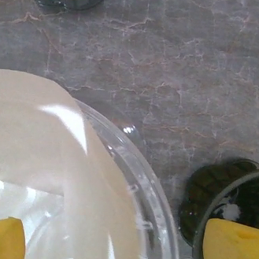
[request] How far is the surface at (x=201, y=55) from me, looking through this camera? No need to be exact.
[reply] 11 inches.
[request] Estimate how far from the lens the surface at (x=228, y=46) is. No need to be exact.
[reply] 11 inches.
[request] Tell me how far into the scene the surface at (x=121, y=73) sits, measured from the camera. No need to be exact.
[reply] 11 inches.
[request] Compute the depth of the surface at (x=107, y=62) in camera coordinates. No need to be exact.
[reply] 11 inches.
